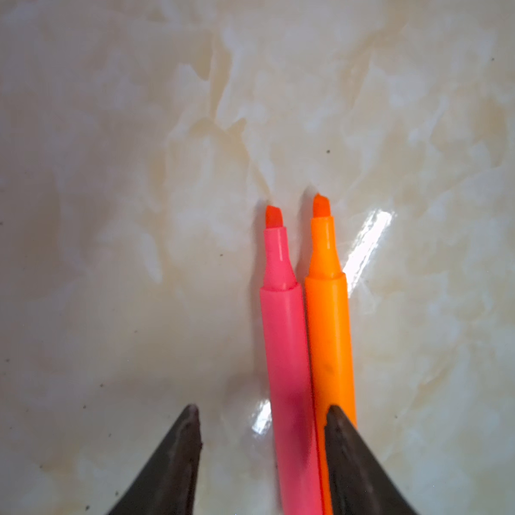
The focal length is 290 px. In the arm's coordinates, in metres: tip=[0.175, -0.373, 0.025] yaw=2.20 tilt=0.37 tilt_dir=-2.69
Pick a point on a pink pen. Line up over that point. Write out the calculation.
Pink pen: pixel (287, 357)
Spot straight below the gripper: (255, 389)
Offset right in the image ≈ 0.011 m
Offset up in the image ≈ 0.018 m
Image right, in the arm's axes = (cos(yaw), sin(yaw)) = (cos(2.20), sin(2.20)) = (-0.589, 0.808)
Image up, in the arm's axes = (-sin(yaw), cos(yaw)) = (-0.808, -0.589)
Move = offset right · image right + offset up · image up = 0.011 · (-0.589, 0.808) + 0.018 · (-0.808, -0.589) = (-0.021, -0.002) m
Goal = tip + move = (0.175, -0.373) + (-0.021, -0.002) = (0.154, -0.375) m
Length of the move = √((-0.021)² + (-0.002)²) = 0.021 m
Lined up before the move (within 0.02 m)? 0.021 ≥ 0.02, so no
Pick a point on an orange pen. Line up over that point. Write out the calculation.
Orange pen: pixel (332, 329)
Spot straight below the gripper: (255, 389)
Offset right in the image ≈ 0.026 m
Offset up in the image ≈ 0.027 m
Image right, in the arm's axes = (cos(yaw), sin(yaw)) = (cos(2.20), sin(2.20)) = (-0.589, 0.808)
Image up, in the arm's axes = (-sin(yaw), cos(yaw)) = (-0.808, -0.589)
Move = offset right · image right + offset up · image up = 0.026 · (-0.589, 0.808) + 0.027 · (-0.808, -0.589) = (-0.037, 0.005) m
Goal = tip + move = (0.175, -0.373) + (-0.037, 0.005) = (0.138, -0.368) m
Length of the move = √((-0.037)² + 0.005²) = 0.037 m
Lined up before the move (within 0.02 m)? 0.037 ≥ 0.02, so no
